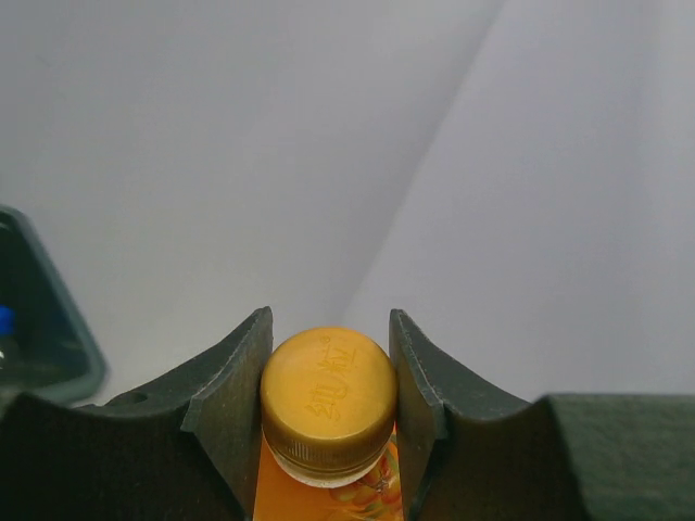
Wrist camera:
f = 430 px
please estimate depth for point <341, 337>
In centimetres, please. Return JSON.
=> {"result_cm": 13.0}
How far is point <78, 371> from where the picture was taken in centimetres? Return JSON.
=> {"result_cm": 32.2}
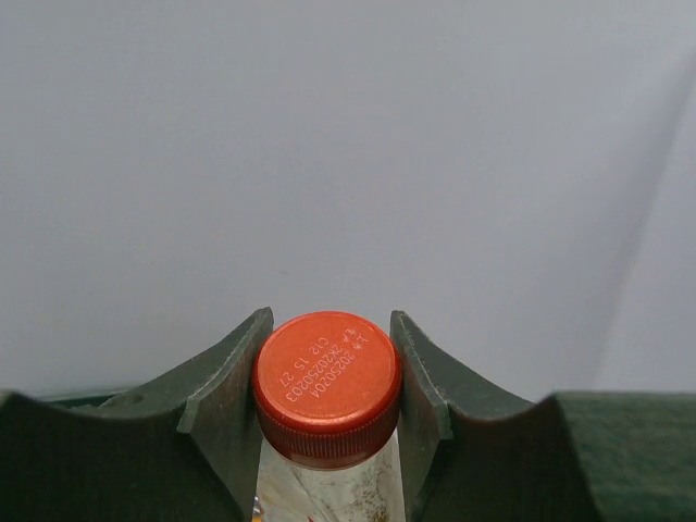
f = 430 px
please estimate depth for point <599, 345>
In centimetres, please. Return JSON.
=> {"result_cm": 79.9}
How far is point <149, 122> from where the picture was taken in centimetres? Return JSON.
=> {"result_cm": 43.5}
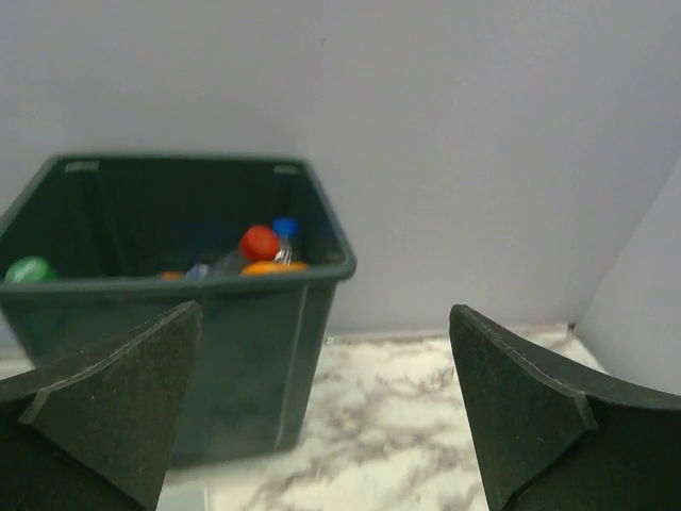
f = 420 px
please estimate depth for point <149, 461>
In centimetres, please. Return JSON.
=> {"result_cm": 10.9}
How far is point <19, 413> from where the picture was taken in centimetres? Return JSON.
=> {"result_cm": 6.6}
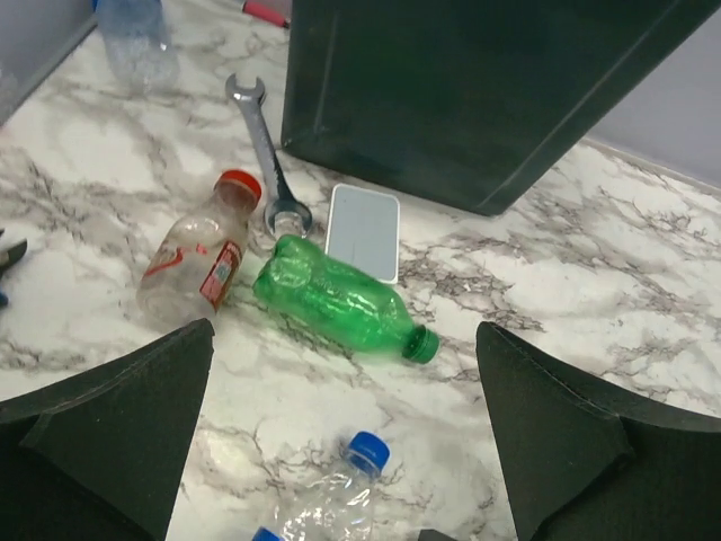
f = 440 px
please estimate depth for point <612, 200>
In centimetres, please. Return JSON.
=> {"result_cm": 58.7}
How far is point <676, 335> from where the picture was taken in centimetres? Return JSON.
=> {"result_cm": 49.7}
